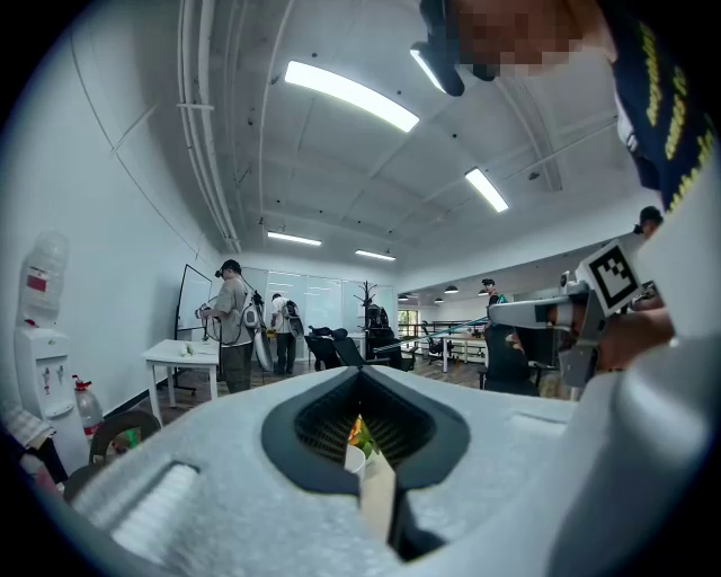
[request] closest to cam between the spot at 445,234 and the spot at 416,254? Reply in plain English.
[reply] That would be the spot at 445,234.
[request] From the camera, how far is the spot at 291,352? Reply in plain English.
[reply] Somewhere near 320 cm.
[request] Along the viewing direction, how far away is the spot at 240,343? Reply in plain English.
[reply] I'd say 139 cm.
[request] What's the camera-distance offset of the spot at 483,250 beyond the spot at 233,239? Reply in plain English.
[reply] About 89 cm.
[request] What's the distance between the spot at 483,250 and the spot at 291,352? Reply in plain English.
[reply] It comes to 525 cm.
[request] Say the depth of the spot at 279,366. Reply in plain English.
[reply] Approximately 302 cm.
